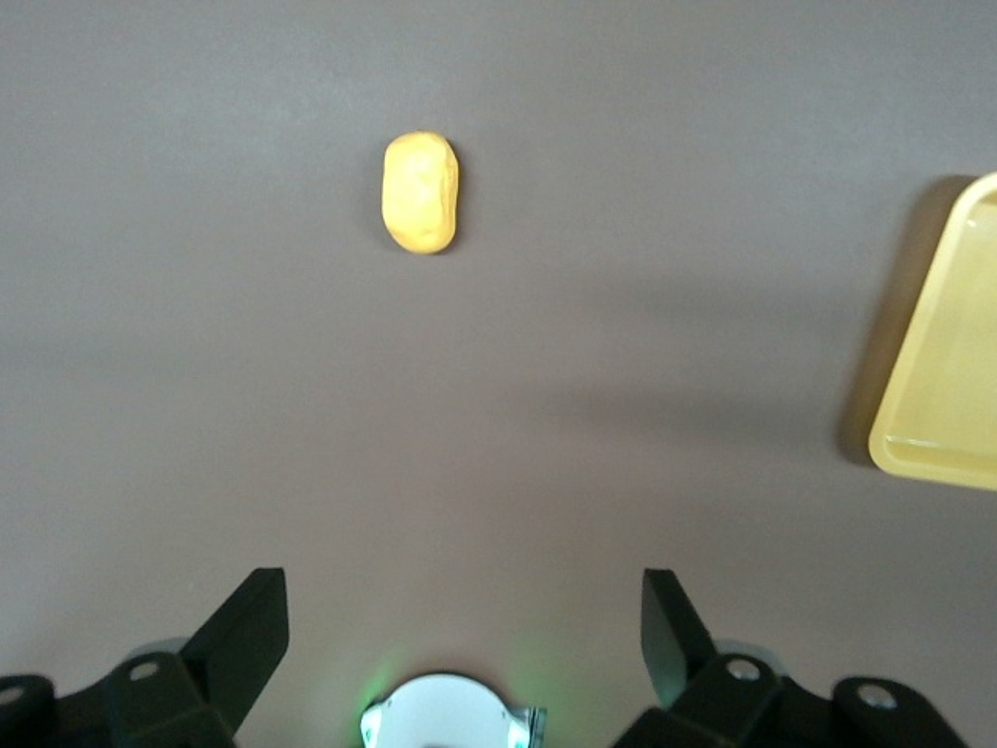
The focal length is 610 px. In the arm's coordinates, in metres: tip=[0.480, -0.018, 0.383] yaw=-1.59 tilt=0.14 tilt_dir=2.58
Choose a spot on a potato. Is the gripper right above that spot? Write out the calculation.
Potato: at (419, 190)
Where the gripper would land: (523, 359)
Error right in the image ≈ -0.076 m
Error up in the image ≈ 0.143 m
Image right, in the arm's axes = (cos(yaw), sin(yaw)) = (cos(-1.59), sin(-1.59)) = (-0.019, -1.000)
Image up, in the arm's axes = (-sin(yaw), cos(yaw)) = (1.000, -0.019)
Move = error right · image right + error up · image up = -0.076 · (-0.019, -1.000) + 0.143 · (1.000, -0.019) = (0.144, 0.073) m
Target = tip + move = (0.480, -0.018) + (0.144, 0.073) = (0.624, 0.055) m
Length of the move = √(0.144² + 0.073²) = 0.161 m
Lined up (within 0.02 m)? 0.161 ≥ 0.02, so no
